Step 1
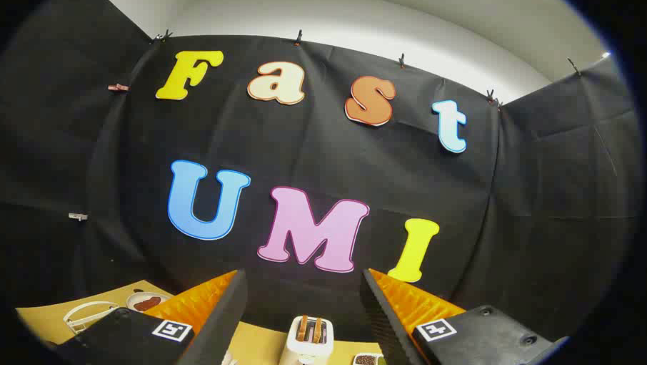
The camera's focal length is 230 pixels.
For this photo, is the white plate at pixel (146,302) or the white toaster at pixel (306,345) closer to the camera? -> I'd say the white toaster.
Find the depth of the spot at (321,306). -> 74.0 centimetres.
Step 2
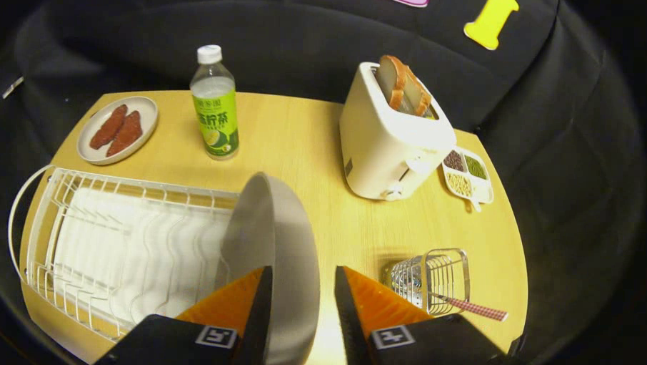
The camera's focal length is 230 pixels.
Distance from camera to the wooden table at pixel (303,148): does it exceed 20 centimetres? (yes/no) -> Yes
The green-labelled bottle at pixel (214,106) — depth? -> Approximately 26.1 centimetres.
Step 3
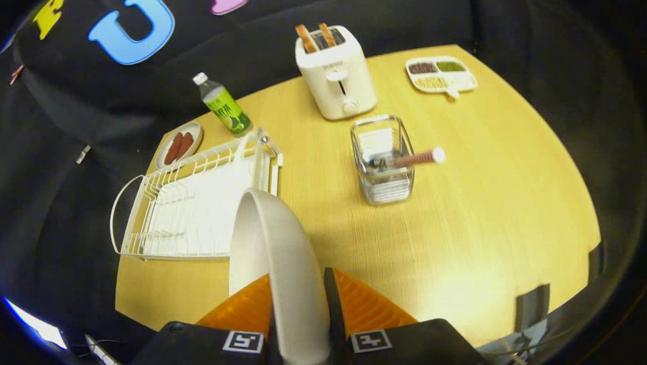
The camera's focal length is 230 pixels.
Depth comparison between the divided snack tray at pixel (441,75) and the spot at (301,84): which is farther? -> The spot at (301,84), I'd say.
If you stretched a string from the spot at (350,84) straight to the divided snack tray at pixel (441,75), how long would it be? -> Just about 24.4 centimetres.
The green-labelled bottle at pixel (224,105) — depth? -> 45.6 centimetres.
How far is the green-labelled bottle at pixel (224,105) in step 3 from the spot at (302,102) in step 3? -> I get 19.1 centimetres.
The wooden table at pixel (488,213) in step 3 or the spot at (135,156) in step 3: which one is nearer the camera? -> The wooden table at pixel (488,213) in step 3 is in front.
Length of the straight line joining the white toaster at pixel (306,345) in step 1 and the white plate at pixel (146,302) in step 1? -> It's about 58.4 centimetres.
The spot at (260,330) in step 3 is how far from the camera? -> It's about 7.2 centimetres away.
